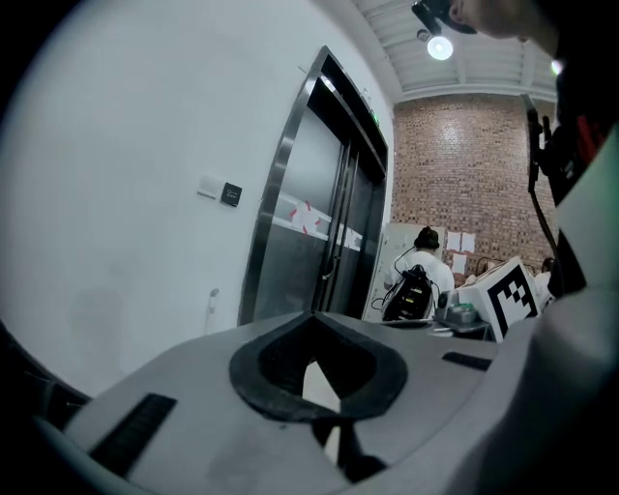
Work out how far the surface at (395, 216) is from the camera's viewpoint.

7.5 feet.

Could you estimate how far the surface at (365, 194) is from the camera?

6.1 feet.

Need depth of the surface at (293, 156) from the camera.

3.0 feet.

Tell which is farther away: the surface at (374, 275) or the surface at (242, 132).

The surface at (374, 275).

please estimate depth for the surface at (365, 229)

6.6 feet.

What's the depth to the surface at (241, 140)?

1.7 feet.

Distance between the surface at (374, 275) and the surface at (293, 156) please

6.3 feet.

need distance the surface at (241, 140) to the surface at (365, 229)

6.1 feet.

